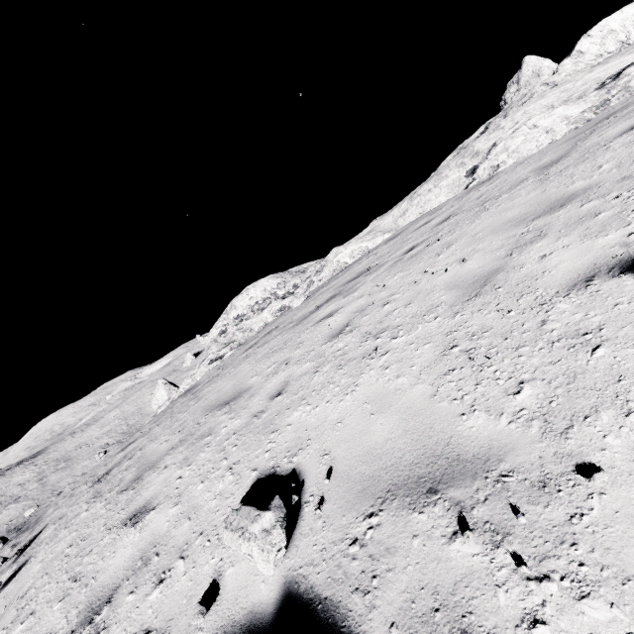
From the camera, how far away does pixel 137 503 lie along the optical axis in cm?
439

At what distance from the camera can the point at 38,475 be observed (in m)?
52.9

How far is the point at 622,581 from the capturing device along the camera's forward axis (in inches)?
52.3

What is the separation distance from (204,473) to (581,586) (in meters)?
3.78

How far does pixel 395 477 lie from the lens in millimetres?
2357

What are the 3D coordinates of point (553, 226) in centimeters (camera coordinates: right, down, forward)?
(294, -113, 395)

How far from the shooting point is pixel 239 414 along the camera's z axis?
4.88m

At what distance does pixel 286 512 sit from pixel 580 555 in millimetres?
1996

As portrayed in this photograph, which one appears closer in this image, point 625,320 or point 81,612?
point 625,320

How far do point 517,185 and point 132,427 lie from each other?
6086 cm

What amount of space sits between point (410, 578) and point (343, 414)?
1660 millimetres

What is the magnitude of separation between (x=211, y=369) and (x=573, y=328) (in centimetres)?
916

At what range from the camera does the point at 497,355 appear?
2.76 m

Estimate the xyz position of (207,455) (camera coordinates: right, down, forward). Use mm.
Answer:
(-1511, 1907, 4375)

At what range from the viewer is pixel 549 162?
243 inches

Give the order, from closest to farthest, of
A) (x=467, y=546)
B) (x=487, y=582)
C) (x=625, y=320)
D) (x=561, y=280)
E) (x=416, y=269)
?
(x=487, y=582), (x=467, y=546), (x=625, y=320), (x=561, y=280), (x=416, y=269)

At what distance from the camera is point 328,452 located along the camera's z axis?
3.01 meters

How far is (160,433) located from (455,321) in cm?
602

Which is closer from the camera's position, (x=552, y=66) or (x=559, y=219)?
(x=559, y=219)

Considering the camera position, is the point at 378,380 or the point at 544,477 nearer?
the point at 544,477

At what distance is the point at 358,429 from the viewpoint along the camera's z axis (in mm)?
3037

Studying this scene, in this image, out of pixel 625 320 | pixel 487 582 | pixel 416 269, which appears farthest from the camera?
pixel 416 269

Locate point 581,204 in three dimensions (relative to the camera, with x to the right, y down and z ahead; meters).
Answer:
(3.31, -1.41, 3.98)
